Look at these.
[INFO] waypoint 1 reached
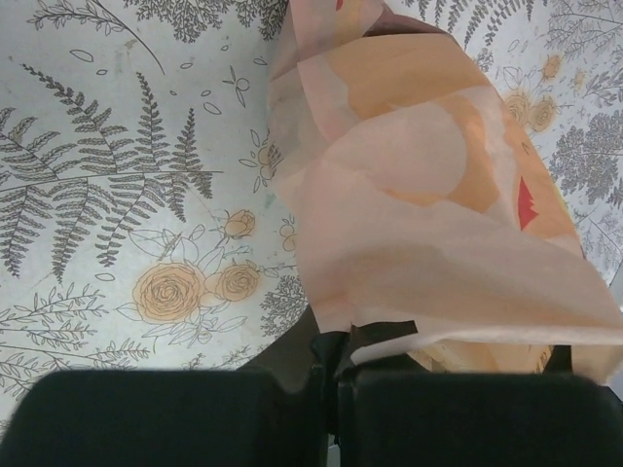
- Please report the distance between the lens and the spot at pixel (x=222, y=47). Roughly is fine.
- roughly 0.21 m
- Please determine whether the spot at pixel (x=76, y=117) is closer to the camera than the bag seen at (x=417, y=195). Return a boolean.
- false
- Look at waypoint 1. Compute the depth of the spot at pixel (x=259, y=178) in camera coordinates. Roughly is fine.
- roughly 0.25 m
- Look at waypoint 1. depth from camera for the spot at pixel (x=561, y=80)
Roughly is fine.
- roughly 0.34 m
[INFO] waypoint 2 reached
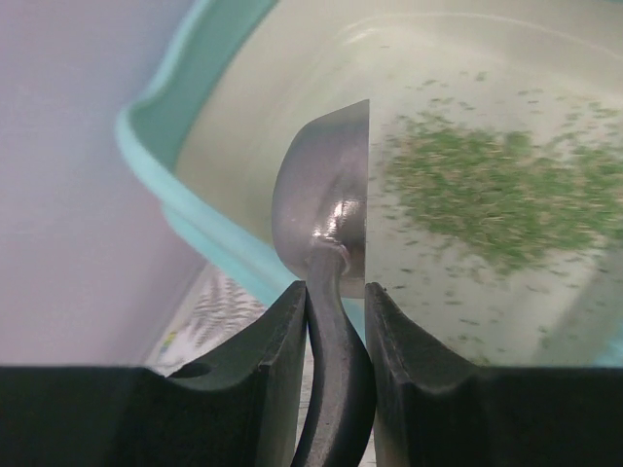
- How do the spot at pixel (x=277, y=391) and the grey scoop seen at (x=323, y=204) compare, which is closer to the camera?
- the spot at pixel (x=277, y=391)
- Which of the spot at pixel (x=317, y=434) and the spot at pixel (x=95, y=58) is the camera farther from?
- the spot at pixel (x=95, y=58)
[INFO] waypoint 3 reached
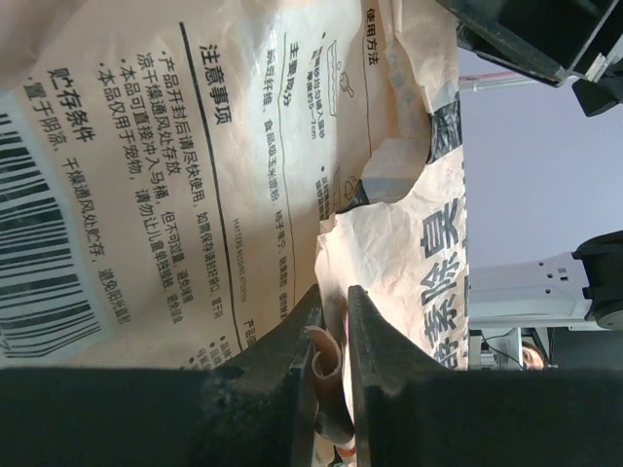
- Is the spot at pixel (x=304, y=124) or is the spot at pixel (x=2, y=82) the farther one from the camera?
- the spot at pixel (x=304, y=124)
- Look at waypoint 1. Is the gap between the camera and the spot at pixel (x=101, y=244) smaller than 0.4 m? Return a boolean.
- true
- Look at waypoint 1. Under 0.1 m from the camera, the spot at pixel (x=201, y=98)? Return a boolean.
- false
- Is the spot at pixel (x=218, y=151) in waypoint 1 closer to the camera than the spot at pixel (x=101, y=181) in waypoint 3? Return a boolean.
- false
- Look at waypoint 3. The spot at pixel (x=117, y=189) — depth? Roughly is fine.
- roughly 0.10 m
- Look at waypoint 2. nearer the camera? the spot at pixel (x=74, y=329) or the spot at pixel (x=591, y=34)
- the spot at pixel (x=591, y=34)
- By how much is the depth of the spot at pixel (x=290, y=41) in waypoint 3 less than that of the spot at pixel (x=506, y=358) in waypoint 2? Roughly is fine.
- 0.21 m
